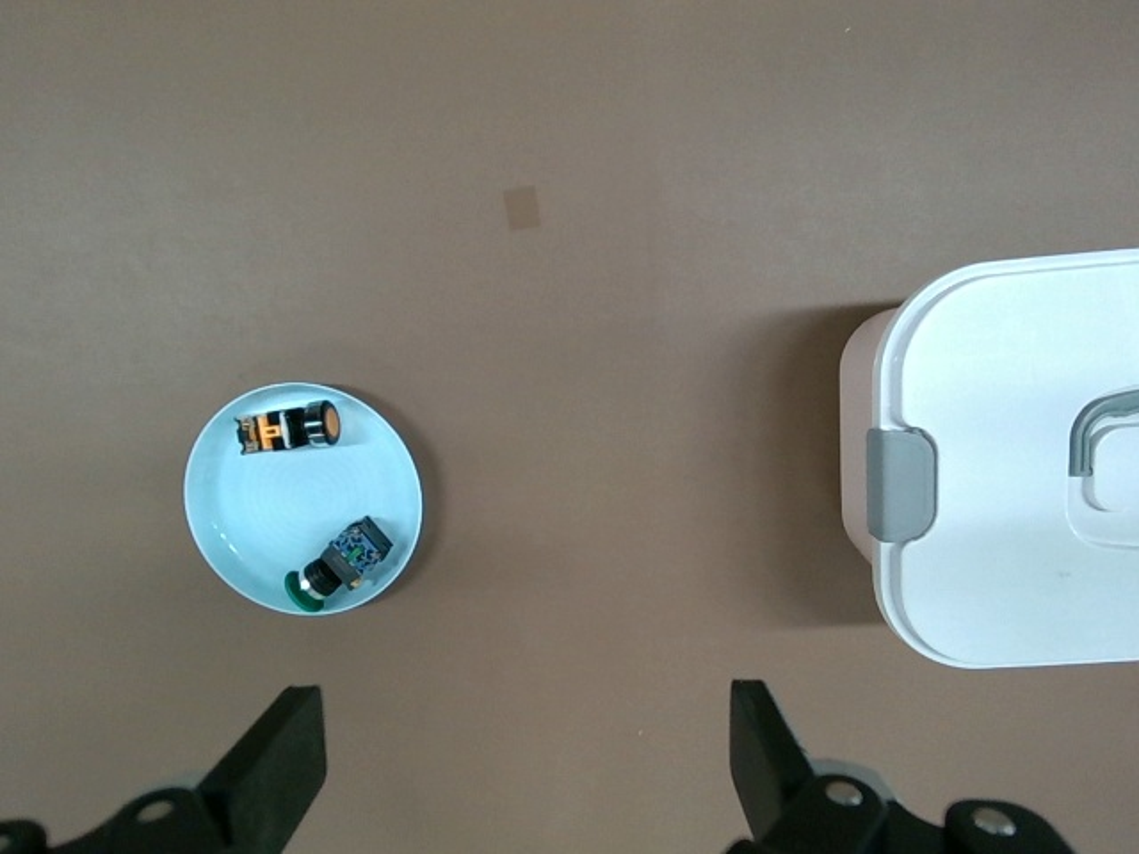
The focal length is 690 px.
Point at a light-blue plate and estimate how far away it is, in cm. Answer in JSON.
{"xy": [262, 511], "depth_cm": 54.9}
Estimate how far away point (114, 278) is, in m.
0.523
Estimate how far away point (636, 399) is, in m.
0.530
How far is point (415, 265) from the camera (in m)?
0.517
